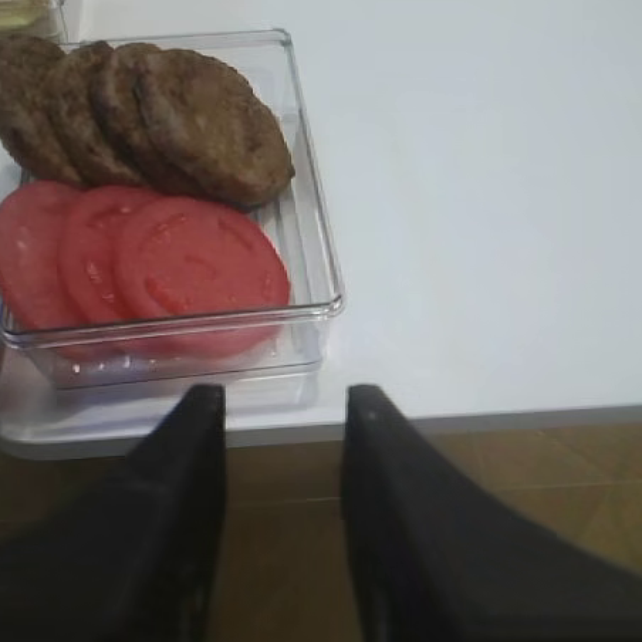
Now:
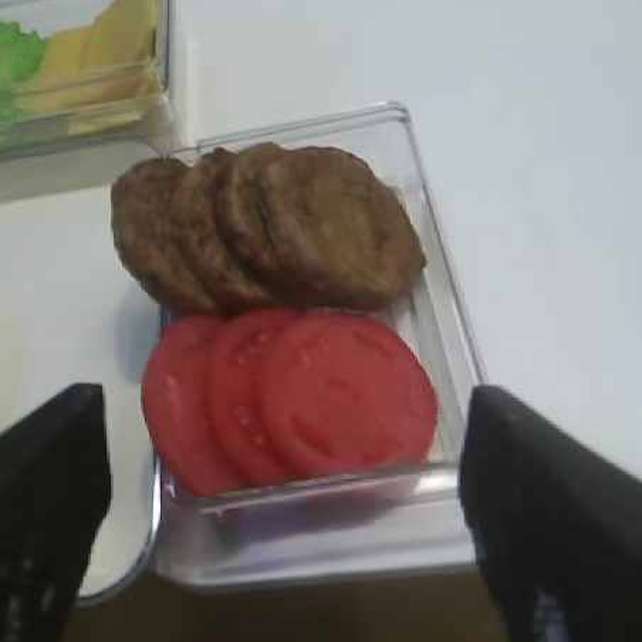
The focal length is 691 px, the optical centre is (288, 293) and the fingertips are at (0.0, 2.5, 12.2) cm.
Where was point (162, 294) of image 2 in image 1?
[25, 156]
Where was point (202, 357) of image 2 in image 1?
[59, 216]
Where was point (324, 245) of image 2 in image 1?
[196, 131]
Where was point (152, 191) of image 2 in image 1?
[26, 61]
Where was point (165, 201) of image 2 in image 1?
[39, 75]
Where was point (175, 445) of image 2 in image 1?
[19, 285]
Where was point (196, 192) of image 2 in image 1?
[72, 70]
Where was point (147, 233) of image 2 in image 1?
[14, 93]
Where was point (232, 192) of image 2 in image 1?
[108, 73]
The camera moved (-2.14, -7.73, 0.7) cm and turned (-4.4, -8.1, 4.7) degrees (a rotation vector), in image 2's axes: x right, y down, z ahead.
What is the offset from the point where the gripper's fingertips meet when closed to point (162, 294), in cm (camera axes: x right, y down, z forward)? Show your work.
In image 1: (25, 156)
Lens distortion: small
Without the rotation = (25, 156) rotated by (4.4, 8.1, -4.7) degrees = (116, 125)
Parallax in y = 125 - 294 = -169 px
Pixels from centre = 125 - 293 = -168 px
Depth = (focal length · move down - pixels from centre · move ahead) / parallax = (691 · (-7.73) - (-168) · 0.7) / (-169) = (-5341.43 - (-117.6)) / (-169) = -5223.83 / (-169) = 30.9 cm
Right of the camera = (x - centre x) · depth / focal length = (162 - 288) · 30.9 / 691 = -5.6 cm
Down from the camera = (y - centre y) · depth / focal length = (294 - 293) · 30.9 / 691 = 0.0 cm
From the fingertips = (right, down, depth) - fingertips = (-5.6, 0.0, 30.9) - (0.0, 2.5, 12.2) = (-5.6, -2.5, 18.7) cm
Between the fingers? no
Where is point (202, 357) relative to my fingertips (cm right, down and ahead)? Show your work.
In image 1: (59, 216)
Lens distortion: small
Without the rotation = (59, 216) rotated by (4.4, 8.1, -4.7) degrees = (154, 180)
Parallax in y = 180 - 357 = -177 px
Pixels from centre = 180 - 293 = -113 px
Depth = (focal length · move down - pixels from centre · move ahead) / parallax = (691 · (-7.73) - (-113) · 0.7) / (-177) = (-5341.43 - (-79.1)) / (-177) = -5262.33 / (-177) = 29.7 cm
Right of the camera = (x - centre x) · depth / focal length = (202 - 288) · 29.7 / 691 = -3.7 cm
Down from the camera = (y - centre y) · depth / focal length = (357 - 293) · 29.7 / 691 = 2.8 cm
From the fingertips = (right, down, depth) - fingertips = (-3.7, 2.8, 29.7) - (0.0, 2.5, 12.2) = (-3.7, 0.3, 17.5) cm
Between the fingers? no
